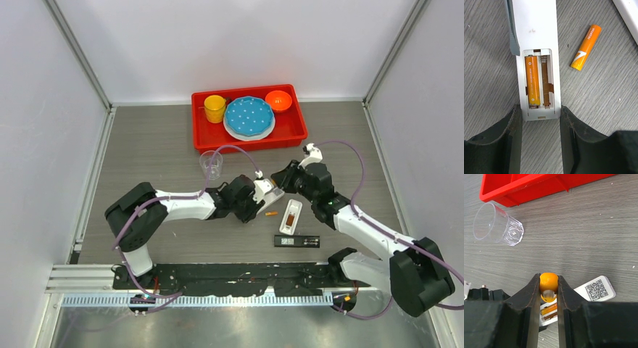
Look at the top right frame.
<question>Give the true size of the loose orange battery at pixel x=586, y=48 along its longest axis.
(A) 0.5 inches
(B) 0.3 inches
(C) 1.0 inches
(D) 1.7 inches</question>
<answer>(D) 1.7 inches</answer>
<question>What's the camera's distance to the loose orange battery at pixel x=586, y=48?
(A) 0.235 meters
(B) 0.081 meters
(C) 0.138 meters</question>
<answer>(C) 0.138 meters</answer>
